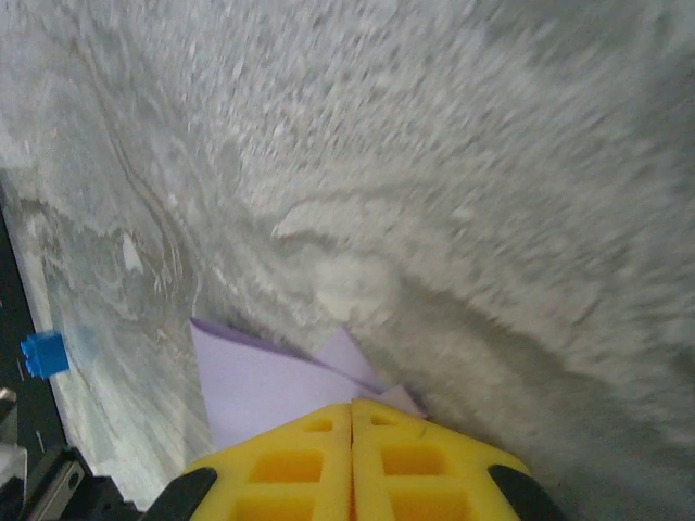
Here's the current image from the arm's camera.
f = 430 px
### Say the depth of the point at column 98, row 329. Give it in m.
0.253 meters

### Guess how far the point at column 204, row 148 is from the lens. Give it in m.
0.119 meters

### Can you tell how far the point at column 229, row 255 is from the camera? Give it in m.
0.122 meters

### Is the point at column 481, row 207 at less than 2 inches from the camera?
Nope

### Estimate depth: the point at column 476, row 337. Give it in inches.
2.8 inches

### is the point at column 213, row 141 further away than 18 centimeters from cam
Nope

